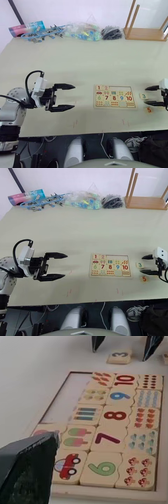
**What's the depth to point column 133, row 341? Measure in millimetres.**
About 480 mm.

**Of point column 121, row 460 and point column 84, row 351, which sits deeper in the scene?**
Point column 84, row 351.

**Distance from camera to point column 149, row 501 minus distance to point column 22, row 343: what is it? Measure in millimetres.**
About -271 mm.

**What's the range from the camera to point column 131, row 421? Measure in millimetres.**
About 301 mm.

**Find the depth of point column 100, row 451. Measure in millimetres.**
About 268 mm.

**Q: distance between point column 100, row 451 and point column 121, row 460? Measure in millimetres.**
About 21 mm.

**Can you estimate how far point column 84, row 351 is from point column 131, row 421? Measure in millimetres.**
About 190 mm.

